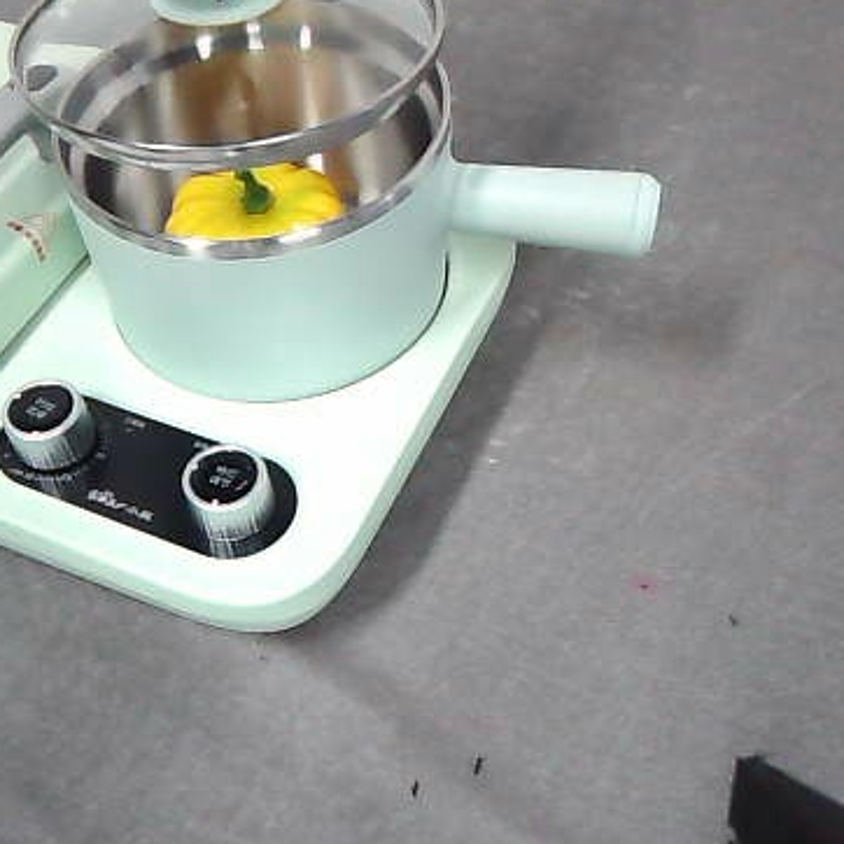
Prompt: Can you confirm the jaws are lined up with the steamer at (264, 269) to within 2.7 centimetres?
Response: no

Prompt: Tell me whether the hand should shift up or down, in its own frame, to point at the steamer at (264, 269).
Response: up

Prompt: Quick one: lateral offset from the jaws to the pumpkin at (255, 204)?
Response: 3.3 centimetres left

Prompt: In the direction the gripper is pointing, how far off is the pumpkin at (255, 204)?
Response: approximately 32.0 centimetres

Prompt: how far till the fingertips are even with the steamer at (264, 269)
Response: approximately 29.1 centimetres

